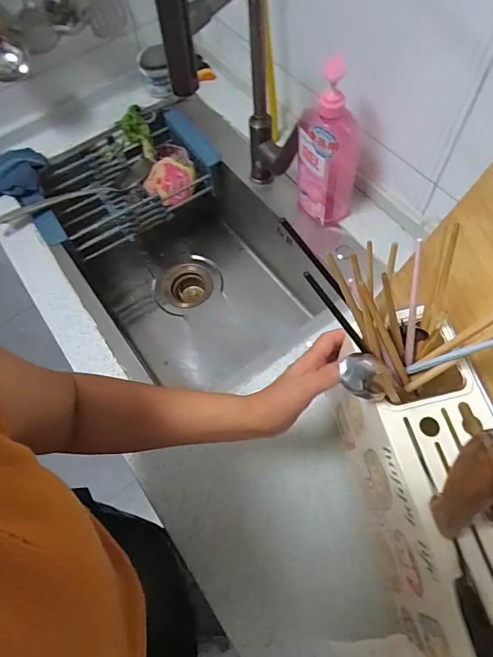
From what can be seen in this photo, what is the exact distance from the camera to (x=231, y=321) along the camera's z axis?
930 mm

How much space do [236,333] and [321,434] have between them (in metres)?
0.36

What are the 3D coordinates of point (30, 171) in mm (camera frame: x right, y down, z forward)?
(-414, -301, 831)

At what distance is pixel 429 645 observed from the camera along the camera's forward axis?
0.38 meters

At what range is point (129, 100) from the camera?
3.143ft

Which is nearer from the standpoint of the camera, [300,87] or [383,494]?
[383,494]

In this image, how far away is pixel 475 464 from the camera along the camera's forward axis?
10.13 inches

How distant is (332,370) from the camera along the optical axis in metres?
0.41

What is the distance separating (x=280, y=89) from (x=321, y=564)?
833mm

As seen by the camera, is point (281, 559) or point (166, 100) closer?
point (281, 559)

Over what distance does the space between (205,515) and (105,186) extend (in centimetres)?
71.9

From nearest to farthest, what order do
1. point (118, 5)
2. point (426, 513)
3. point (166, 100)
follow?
point (426, 513), point (118, 5), point (166, 100)

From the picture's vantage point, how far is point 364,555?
0.52 meters

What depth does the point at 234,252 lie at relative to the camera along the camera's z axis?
1.00 metres

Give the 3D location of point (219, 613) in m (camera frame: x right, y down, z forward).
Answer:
(-0.032, 0.342, 0.519)

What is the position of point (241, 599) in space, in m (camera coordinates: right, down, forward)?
(-0.005, 0.327, 0.521)

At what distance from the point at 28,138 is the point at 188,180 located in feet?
1.10

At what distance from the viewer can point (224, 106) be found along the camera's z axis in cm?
99.7

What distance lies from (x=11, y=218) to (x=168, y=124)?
378 millimetres

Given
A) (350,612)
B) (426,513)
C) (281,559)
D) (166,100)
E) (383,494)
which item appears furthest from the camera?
(166,100)

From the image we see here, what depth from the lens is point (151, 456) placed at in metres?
0.60

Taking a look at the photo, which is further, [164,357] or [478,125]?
[164,357]

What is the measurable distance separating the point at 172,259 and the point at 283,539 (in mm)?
667
